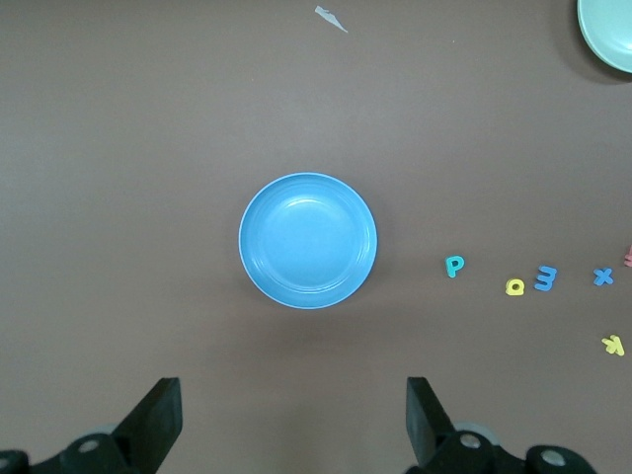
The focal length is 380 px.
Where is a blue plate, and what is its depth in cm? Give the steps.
Position in the image: (308, 234)
Endpoints: (239, 240), (376, 240)
Span in the image = 376 − 239 = 137 px
True span ≈ 19.7 cm
Depth = focal length × true span / span in the image = 380 × 19.7 / 137 = 54.6 cm
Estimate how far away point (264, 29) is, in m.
0.53
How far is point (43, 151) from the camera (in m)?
0.56
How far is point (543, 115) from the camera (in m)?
0.54
